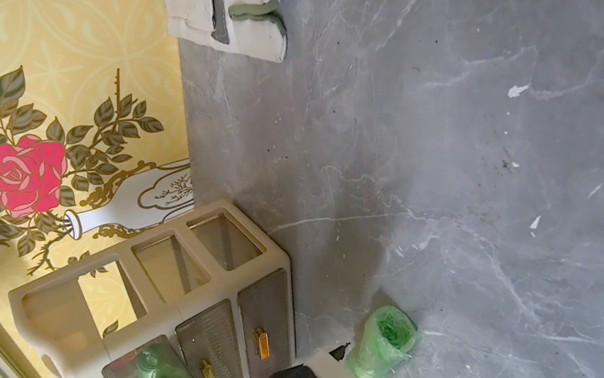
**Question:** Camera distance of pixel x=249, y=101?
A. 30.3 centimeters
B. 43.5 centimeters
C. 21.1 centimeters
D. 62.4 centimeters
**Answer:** B. 43.5 centimeters

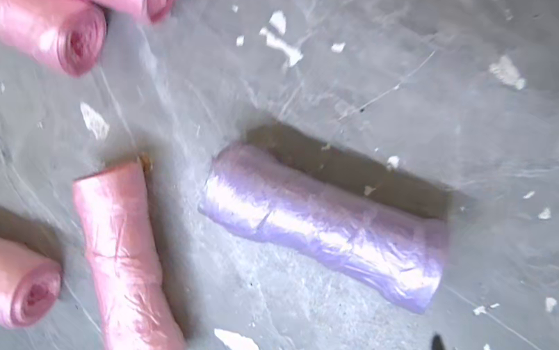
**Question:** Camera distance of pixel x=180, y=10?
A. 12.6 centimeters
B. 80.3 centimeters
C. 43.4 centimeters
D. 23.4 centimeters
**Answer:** D. 23.4 centimeters

